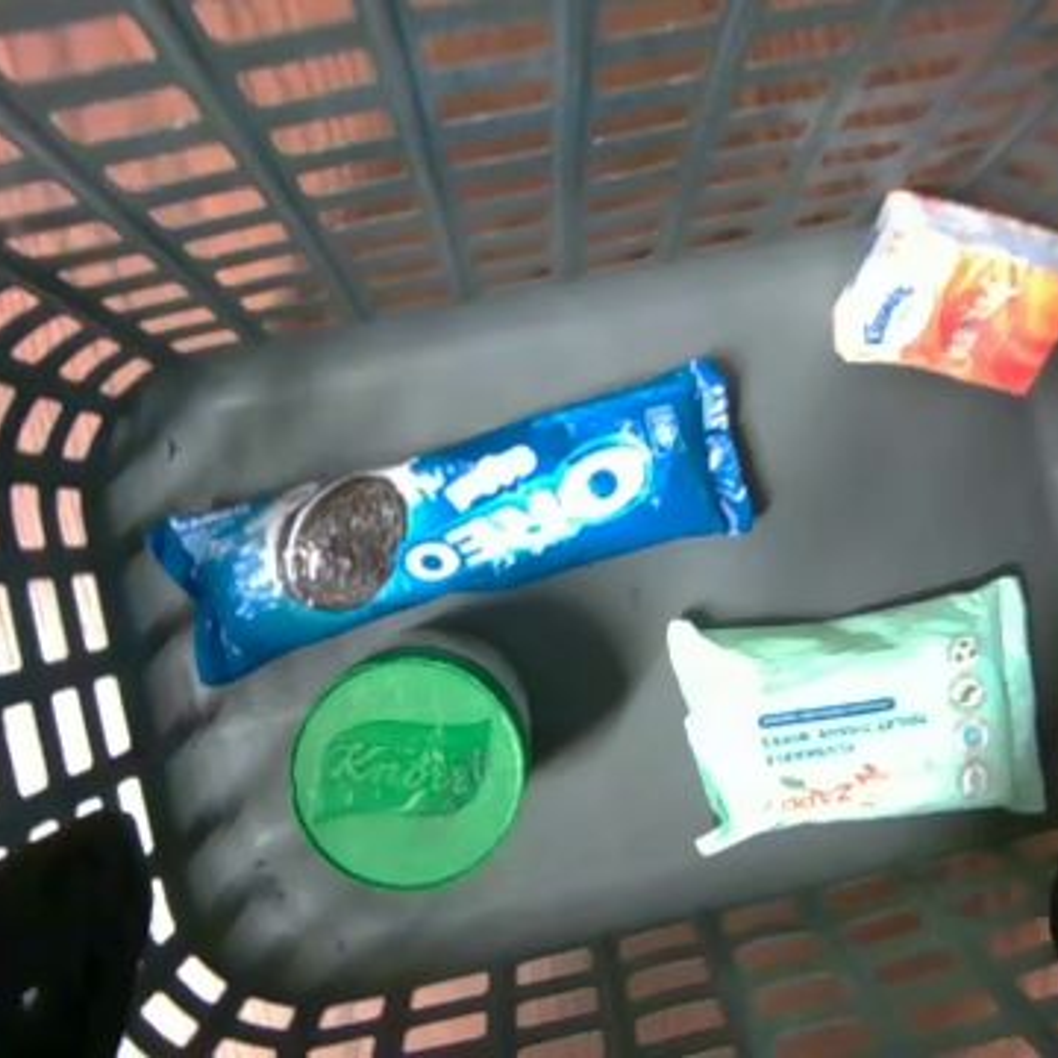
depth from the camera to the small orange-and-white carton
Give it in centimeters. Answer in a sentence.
Measured from the camera, the small orange-and-white carton is 32.6 cm away.
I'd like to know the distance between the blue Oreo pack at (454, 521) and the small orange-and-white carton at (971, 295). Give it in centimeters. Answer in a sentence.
The distance of the blue Oreo pack from the small orange-and-white carton is about 19.3 cm.
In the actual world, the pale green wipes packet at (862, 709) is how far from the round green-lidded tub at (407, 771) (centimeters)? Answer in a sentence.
The direct distance between the pale green wipes packet and the round green-lidded tub works out to 16.1 cm.
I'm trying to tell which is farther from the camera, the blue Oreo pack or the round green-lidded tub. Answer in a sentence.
When the blue Oreo pack and the round green-lidded tub are compared by camera distance, the farther is the blue Oreo pack.
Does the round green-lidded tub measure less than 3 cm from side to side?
no
